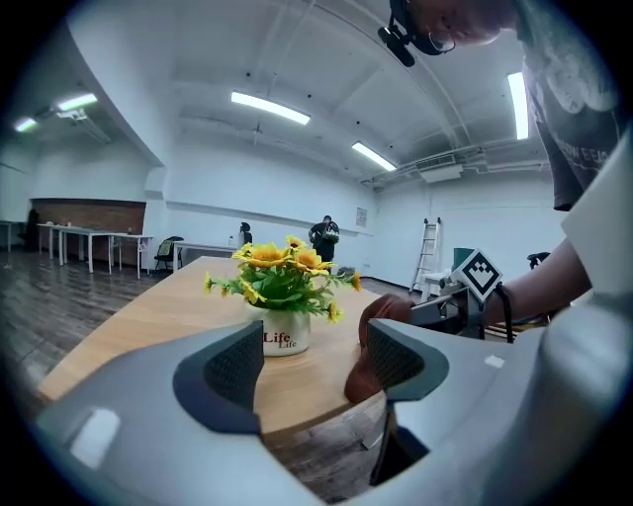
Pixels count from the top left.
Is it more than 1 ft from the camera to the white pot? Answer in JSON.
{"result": false}
